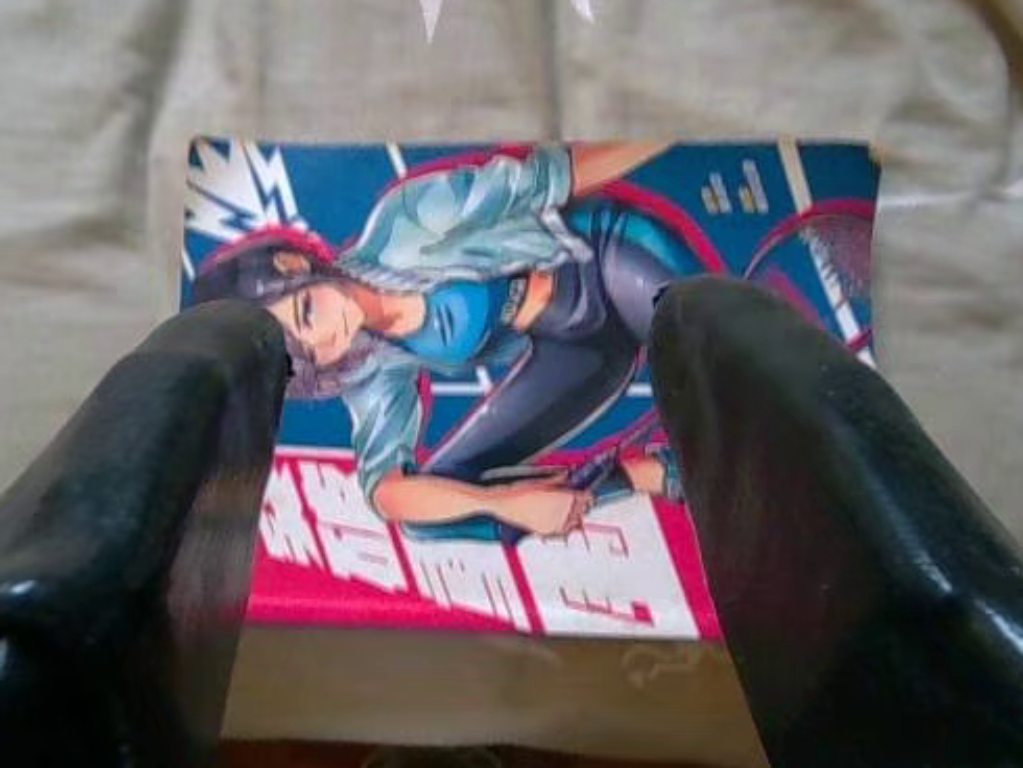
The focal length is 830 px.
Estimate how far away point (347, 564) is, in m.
0.240
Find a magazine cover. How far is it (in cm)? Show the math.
Location: (477, 470)
Edge pixels: (528, 630), (530, 144)
Apparent span = √((530 - 528)² + (630 - 144)²) = 486 px
Physical span ≈ 14.3 cm
Depth = focal length · physical span / apparent span = 830 · 14.3 / 486 = 24.4 cm
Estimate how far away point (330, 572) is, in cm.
24.0
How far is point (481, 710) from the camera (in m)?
0.264
